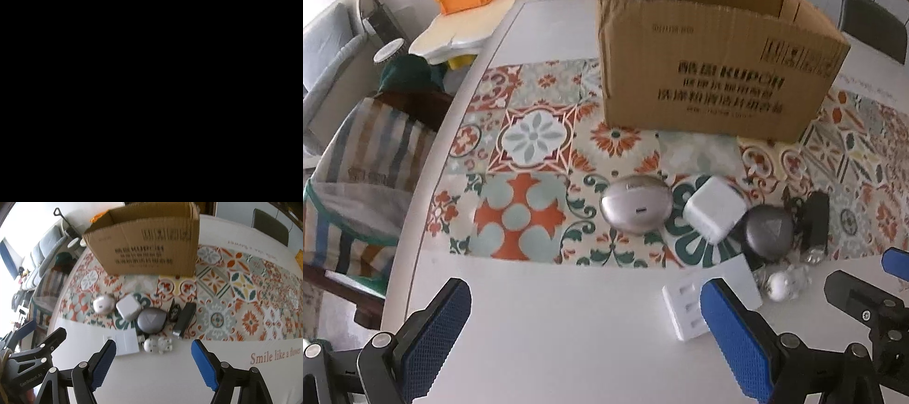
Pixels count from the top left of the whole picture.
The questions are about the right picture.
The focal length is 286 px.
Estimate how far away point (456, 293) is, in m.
0.094
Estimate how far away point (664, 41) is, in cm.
19.4
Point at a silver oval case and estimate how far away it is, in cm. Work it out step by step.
Pixel: (635, 203)
Endpoints: (600, 204), (671, 204)
Apparent size = 671 - 600 = 71 px
Physical size ≈ 6.1 cm
Distance from the camera = focal length × physical size / apparent size = 286 × 6.1 / 71 = 24.6 cm
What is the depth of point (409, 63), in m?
0.345
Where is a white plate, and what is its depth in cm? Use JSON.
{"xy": [687, 307], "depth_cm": 19.7}
